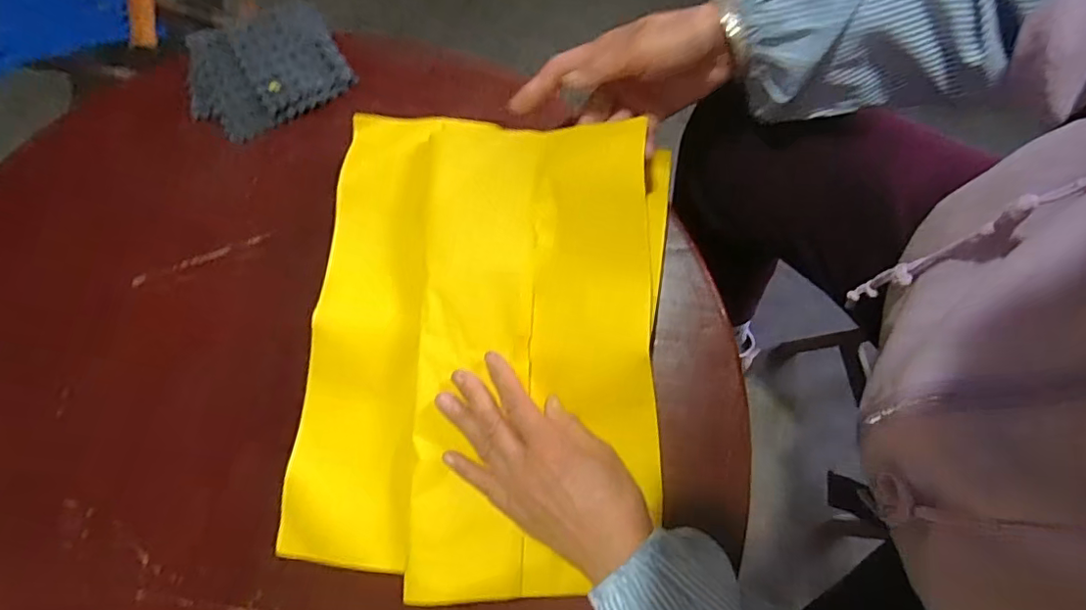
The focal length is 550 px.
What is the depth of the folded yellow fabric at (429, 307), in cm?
41.1
